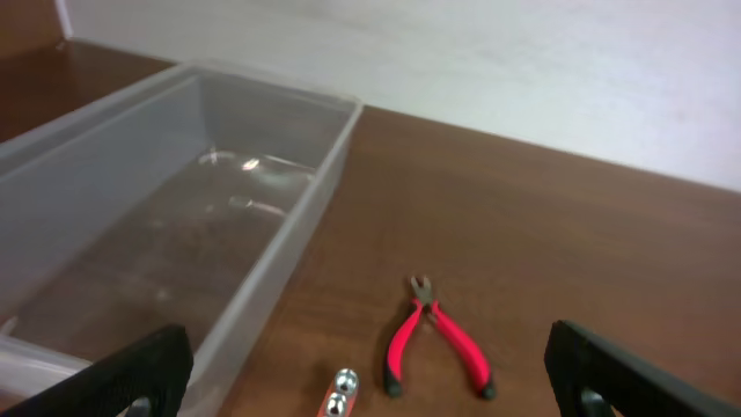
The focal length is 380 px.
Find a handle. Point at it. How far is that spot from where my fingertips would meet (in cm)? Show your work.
Where the fingertips would meet: pixel (368, 342), depth ≈ 9.5 cm
Handle: pixel (477, 364), depth ≈ 27.7 cm
Ahead = object depth - fingertip depth = 27.7 - 9.5 = 18.2 cm
Right of the fingertips ≈ 7.9 cm
Down from the fingertips ≈ 8.1 cm
Straight-line distance = sqrt(ahead^2 + right^2 + down^2) = sqrt(18.2^2 + 7.9^2 + 8.1^2) = 21.4 cm
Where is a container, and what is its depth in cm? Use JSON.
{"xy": [168, 187], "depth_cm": 37.9}
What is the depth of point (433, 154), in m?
0.54
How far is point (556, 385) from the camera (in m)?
0.09
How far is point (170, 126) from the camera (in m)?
0.37
